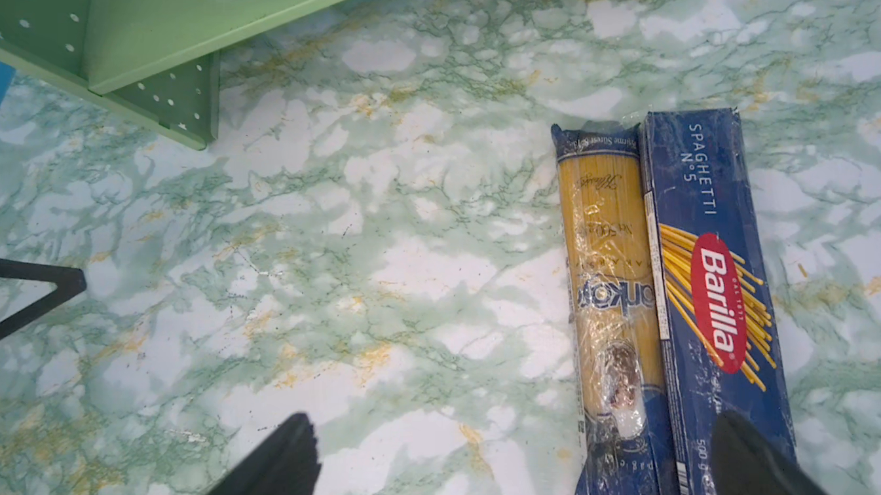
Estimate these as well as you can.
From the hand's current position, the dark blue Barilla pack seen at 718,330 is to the right.
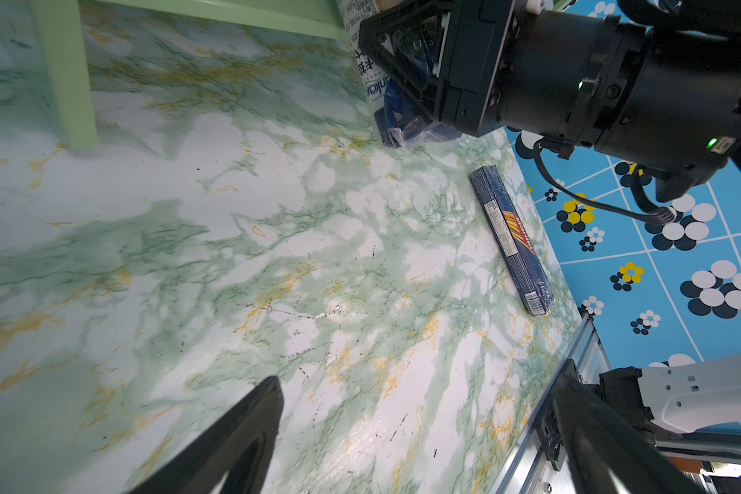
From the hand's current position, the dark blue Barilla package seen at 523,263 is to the right.
